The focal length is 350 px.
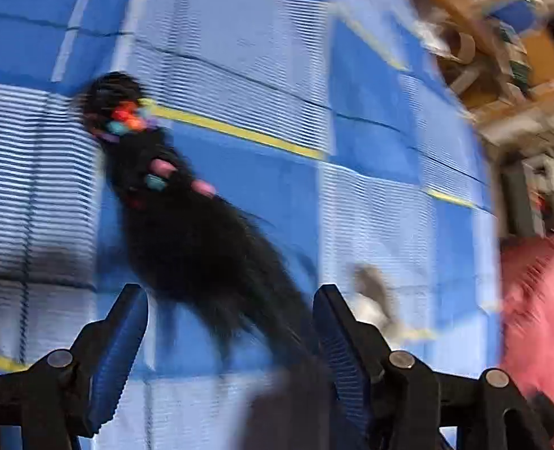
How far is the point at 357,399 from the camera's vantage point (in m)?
0.078

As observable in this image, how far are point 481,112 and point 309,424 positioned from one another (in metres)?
1.970

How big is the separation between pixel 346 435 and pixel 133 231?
23.0cm

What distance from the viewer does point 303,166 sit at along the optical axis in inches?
10.18

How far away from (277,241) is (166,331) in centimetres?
9.4

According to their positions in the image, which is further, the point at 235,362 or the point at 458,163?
the point at 458,163

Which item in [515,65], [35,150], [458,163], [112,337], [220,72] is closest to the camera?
[112,337]

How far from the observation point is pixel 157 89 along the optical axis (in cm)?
19.3

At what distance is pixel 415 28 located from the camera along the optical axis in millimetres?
493

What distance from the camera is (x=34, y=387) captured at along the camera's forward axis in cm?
5.9

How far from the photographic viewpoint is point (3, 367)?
0.120 meters

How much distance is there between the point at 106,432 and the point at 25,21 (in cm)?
24.2

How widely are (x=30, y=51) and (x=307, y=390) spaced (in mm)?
286

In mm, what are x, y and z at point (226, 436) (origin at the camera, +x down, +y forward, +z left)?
(132, 187, 27)

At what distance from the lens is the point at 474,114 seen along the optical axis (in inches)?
65.66

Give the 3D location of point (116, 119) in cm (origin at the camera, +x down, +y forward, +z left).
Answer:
(-5.1, 15.0, 7.7)

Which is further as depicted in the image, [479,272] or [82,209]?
[479,272]

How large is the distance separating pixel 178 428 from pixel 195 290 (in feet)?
0.274

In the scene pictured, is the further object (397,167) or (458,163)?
(458,163)

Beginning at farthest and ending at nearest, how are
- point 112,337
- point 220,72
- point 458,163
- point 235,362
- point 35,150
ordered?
point 458,163, point 220,72, point 235,362, point 35,150, point 112,337

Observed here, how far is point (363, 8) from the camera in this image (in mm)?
320

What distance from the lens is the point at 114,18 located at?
0.177 meters

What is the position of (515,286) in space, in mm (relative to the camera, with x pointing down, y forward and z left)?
(196, 857, -723)
